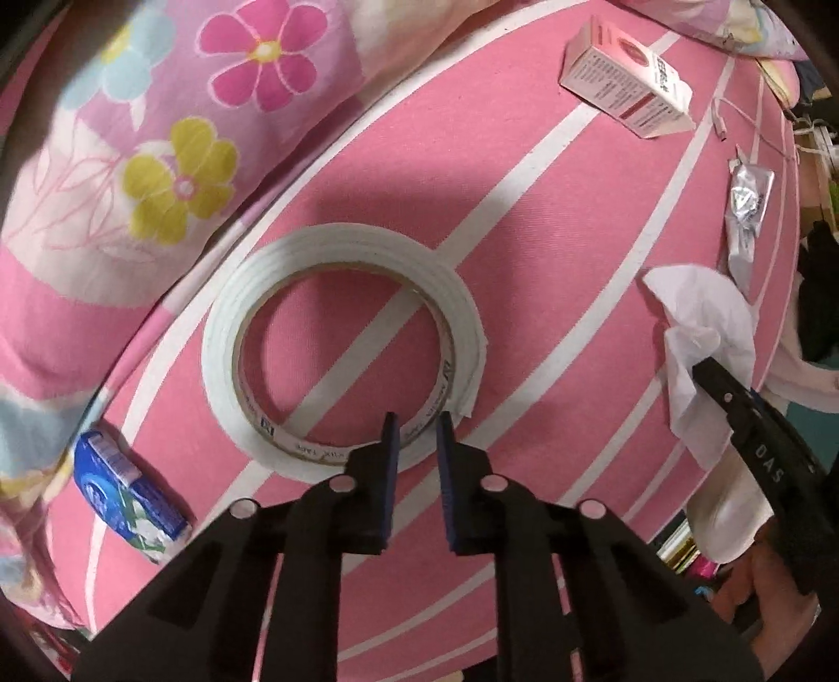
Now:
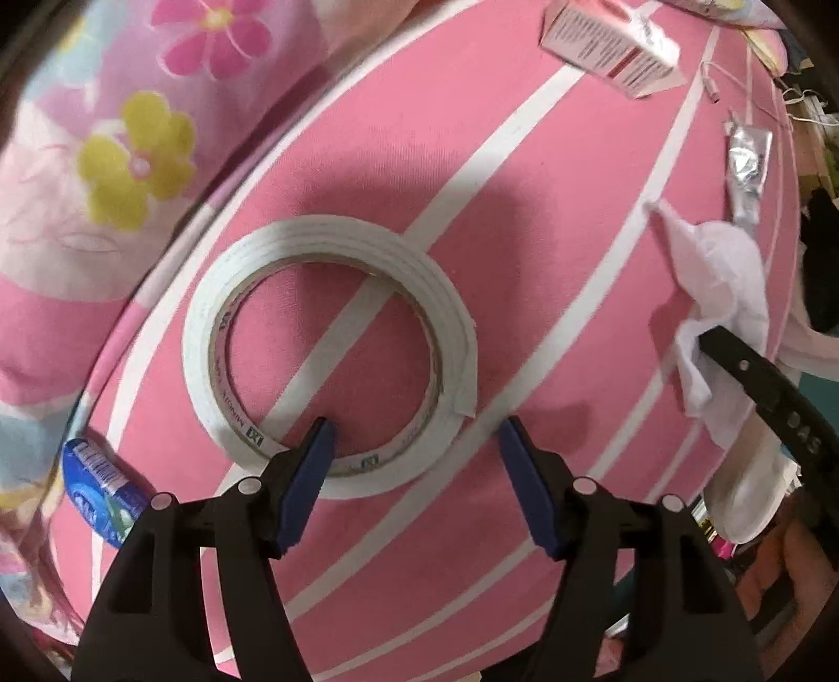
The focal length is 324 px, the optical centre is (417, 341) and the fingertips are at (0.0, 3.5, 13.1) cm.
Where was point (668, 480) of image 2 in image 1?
[650, 495]
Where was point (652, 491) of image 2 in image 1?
[635, 504]
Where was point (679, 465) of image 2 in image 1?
[662, 482]
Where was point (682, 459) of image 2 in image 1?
[666, 477]
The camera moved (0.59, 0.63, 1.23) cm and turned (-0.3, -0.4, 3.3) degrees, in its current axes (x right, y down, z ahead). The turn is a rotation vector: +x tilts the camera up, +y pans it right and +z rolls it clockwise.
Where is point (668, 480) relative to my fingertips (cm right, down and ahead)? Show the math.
Match in image 1: (650, 495)
Lens distortion: too large to triangulate
Depth by eye ≈ 13.8 cm
Right of the camera ≈ 15.2 cm
Down from the camera ≈ 8.4 cm
From the fingertips = (right, down, depth) - fingertips = (15.2, 8.4, 13.8) - (0.0, 3.5, 13.1) = (15.2, 4.9, 0.7) cm
Between the fingers? no
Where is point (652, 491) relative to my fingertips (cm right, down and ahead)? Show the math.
Match in image 1: (635, 504)
Lens distortion: too large to triangulate
Depth by eye ≈ 13.7 cm
Right of the camera ≈ 13.7 cm
Down from the camera ≈ 8.8 cm
From the fingertips = (right, down, depth) - fingertips = (13.7, 8.8, 13.7) - (0.0, 3.5, 13.1) = (13.7, 5.3, 0.6) cm
Between the fingers? no
